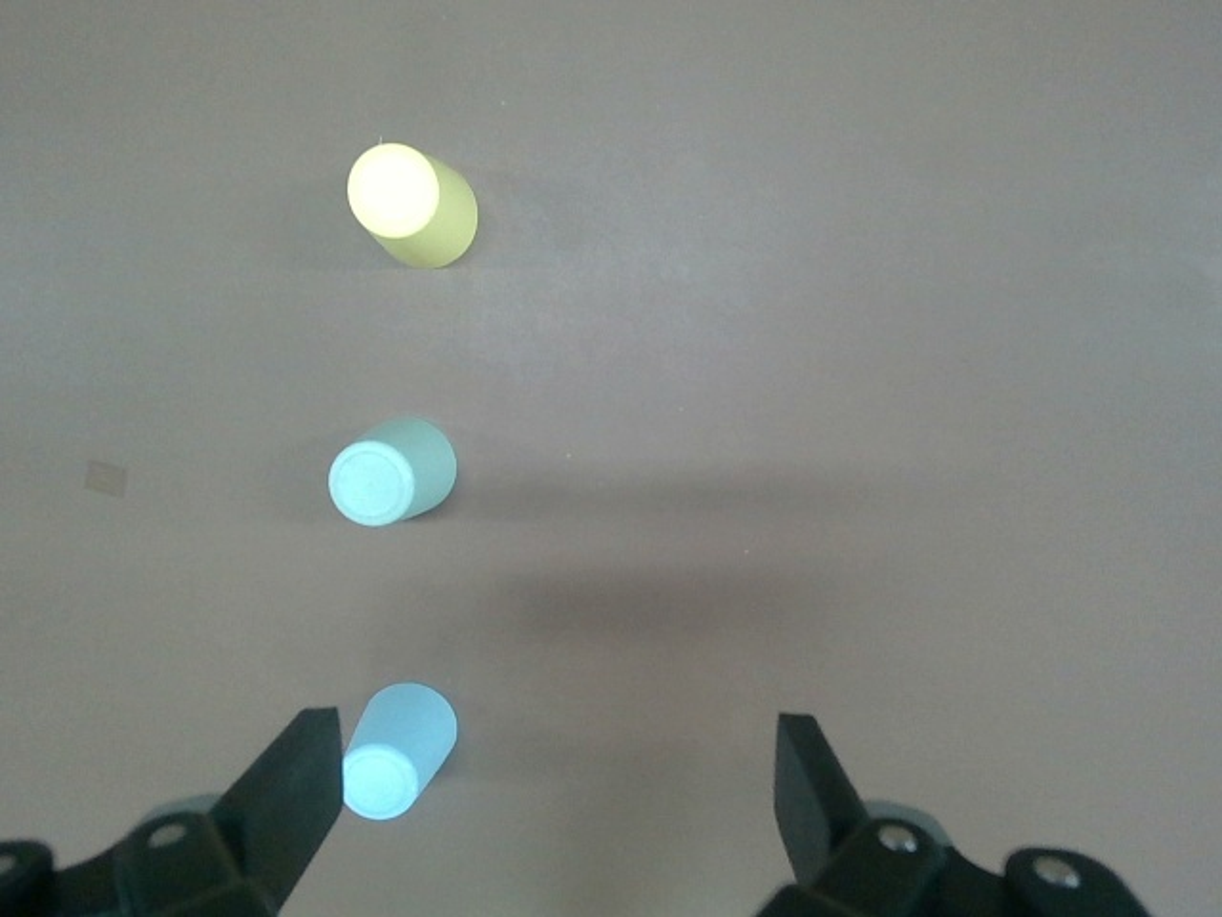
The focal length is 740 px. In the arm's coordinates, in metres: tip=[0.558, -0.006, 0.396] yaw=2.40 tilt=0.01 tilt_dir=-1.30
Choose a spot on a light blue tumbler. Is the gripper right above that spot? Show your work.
Light blue tumbler: at (405, 734)
Spot straight below the gripper: (601, 482)
Offset right in the picture ≈ -0.141 m
Offset up in the picture ≈ -0.172 m
Picture right, in the arm's axes = (cos(yaw), sin(yaw)) = (cos(2.40), sin(2.40)) = (-0.737, 0.675)
Picture up, in the arm's axes = (-sin(yaw), cos(yaw)) = (-0.675, -0.737)
Move = offset right · picture right + offset up · picture up = -0.141 · (-0.737, 0.675) + (-0.172) · (-0.675, -0.737) = (0.220, 0.032) m
New position = tip + move = (0.558, -0.006) + (0.220, 0.032) = (0.778, 0.026) m
Length of the move = √(0.220² + 0.032²) = 0.222 m
Lined up (within 0.02 m)? 0.222 ≥ 0.02, so no
